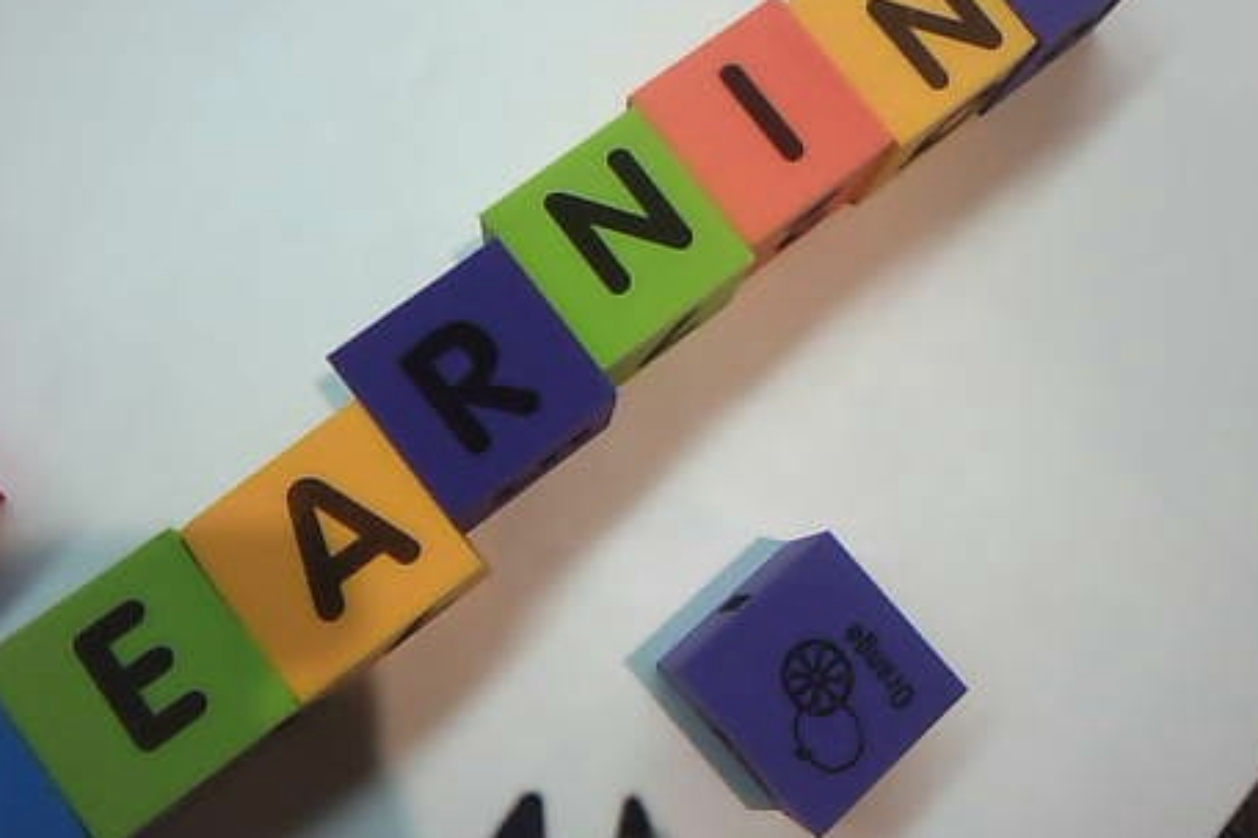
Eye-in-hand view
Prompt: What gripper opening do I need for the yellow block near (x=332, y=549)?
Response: Around 4.8 centimeters

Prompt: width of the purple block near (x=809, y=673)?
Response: Around 5.0 centimeters

